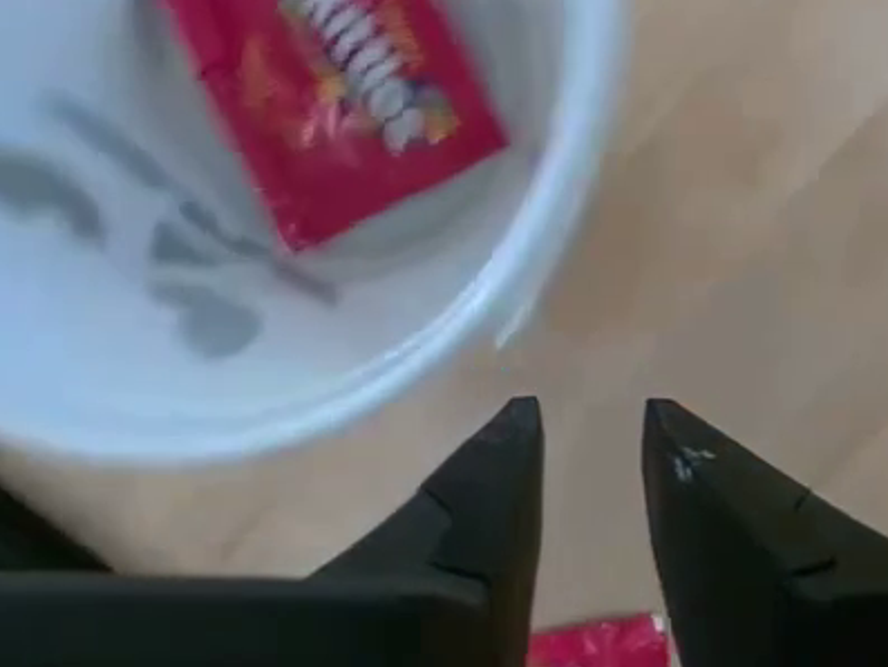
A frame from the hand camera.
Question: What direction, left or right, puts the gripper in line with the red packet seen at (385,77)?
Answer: Left.

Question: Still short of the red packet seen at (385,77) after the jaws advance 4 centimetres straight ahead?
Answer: Yes.

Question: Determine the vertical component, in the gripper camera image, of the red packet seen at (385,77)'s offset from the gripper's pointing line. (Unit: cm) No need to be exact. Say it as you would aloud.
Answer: Up: five centimetres.

